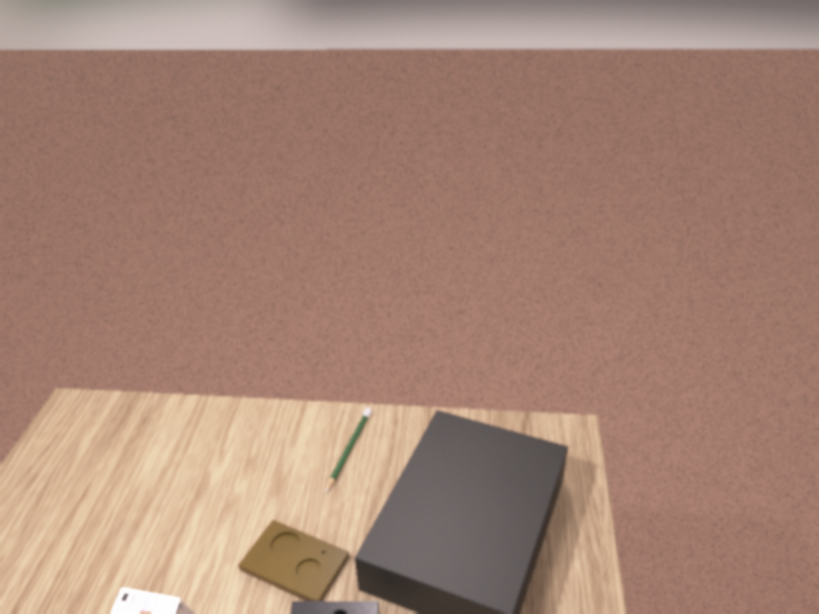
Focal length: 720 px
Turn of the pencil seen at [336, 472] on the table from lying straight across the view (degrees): 72 deg
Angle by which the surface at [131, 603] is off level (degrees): 16 deg
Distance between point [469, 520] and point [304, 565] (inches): 7 in
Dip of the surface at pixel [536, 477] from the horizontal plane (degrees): 0 deg
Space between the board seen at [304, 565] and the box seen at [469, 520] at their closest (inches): 1 in
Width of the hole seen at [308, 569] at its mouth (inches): 1 in
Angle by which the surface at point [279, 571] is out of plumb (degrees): 89 deg
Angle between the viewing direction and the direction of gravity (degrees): 54 deg
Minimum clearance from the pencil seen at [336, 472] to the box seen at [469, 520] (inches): 4 in
